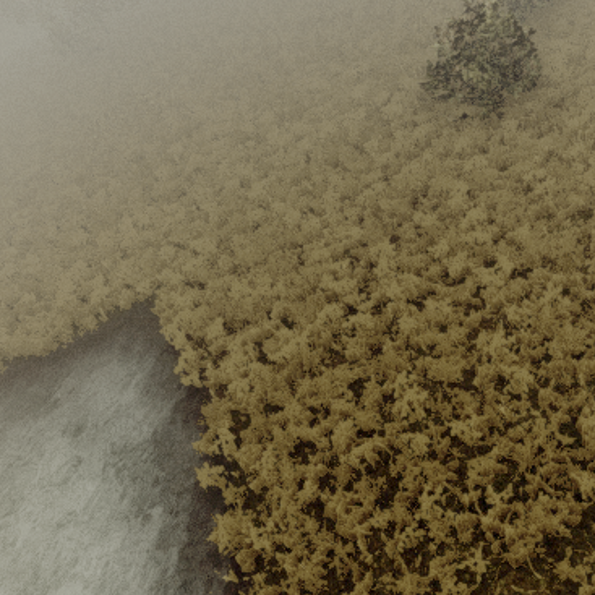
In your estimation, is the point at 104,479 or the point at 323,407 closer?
the point at 323,407

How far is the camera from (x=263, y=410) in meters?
10.1

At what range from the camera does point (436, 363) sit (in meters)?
8.87

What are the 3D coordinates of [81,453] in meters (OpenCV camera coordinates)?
(-4.51, 3.31, 11.59)

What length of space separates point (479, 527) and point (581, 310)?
4.40 meters

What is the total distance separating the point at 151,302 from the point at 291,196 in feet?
15.8

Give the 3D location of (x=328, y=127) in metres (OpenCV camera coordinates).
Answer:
(1.07, -5.52, 16.84)

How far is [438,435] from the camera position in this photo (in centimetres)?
806

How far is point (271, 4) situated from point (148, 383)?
94.4 ft

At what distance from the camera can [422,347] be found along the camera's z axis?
9448 mm

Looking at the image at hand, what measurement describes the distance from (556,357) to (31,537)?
10.3 m

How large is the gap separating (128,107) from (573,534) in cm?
2755

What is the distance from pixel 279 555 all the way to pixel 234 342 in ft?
15.5

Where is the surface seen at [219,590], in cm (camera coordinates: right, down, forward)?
(-115, 448, 808)

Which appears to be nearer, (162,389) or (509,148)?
(162,389)

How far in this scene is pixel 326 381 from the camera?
9308 mm

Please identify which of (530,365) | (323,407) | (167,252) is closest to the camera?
(530,365)

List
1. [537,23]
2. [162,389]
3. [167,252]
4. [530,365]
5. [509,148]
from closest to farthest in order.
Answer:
[530,365]
[162,389]
[509,148]
[167,252]
[537,23]

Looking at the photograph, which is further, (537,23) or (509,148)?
(537,23)

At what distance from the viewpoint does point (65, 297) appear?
604 inches

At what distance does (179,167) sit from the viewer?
65.6 feet

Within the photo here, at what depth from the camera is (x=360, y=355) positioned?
10.1 meters

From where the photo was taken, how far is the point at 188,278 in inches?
554
